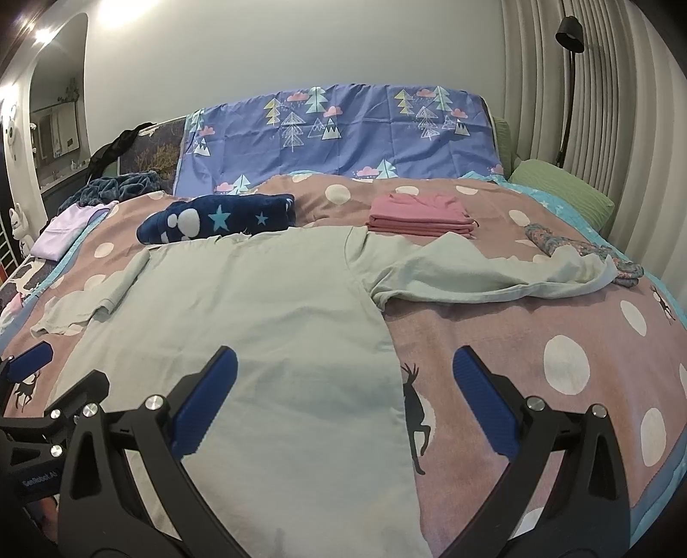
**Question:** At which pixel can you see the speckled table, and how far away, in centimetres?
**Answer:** The camera can't see the speckled table from here.

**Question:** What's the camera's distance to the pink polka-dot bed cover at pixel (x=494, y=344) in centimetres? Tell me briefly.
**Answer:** Close to 23.1 cm.

